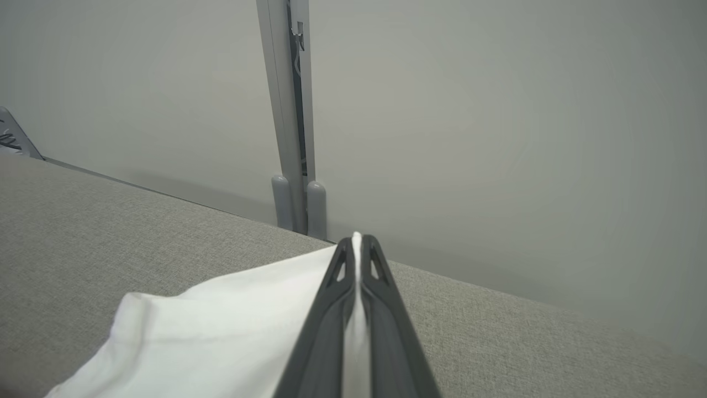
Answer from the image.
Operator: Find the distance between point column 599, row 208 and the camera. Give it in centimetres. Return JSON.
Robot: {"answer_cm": 33.9}
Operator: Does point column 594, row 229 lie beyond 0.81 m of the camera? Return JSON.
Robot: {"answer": false}
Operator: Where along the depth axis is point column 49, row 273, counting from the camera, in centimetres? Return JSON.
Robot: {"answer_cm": 20.5}
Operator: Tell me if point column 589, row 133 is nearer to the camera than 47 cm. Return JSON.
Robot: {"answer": true}
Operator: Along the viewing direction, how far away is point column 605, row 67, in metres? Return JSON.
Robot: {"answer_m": 0.258}
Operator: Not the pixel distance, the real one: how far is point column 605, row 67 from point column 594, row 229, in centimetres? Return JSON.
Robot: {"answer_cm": 20.4}
